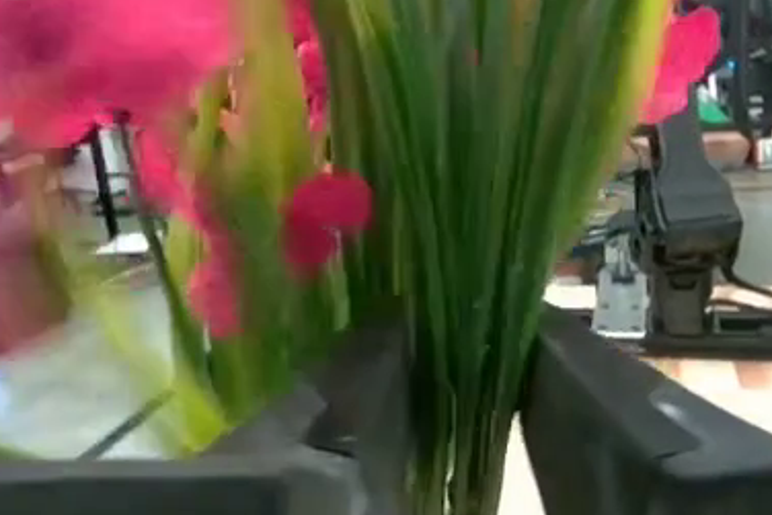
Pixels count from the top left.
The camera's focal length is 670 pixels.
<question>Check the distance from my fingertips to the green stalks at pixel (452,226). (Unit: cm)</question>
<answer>2.3 cm</answer>
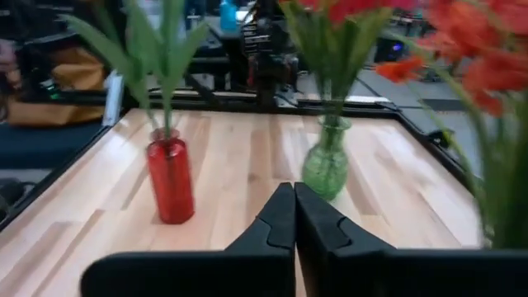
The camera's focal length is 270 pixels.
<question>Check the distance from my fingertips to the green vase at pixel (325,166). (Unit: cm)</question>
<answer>30.2 cm</answer>
